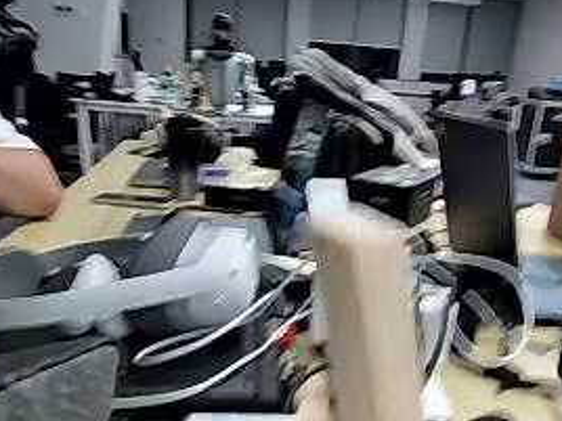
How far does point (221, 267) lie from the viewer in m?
0.630

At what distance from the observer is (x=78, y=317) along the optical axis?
0.599 m

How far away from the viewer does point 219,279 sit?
613 millimetres

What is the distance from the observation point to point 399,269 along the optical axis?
151 mm

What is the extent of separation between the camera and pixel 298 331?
2.244 feet

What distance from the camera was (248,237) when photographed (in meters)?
0.699

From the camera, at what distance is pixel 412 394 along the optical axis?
156 millimetres
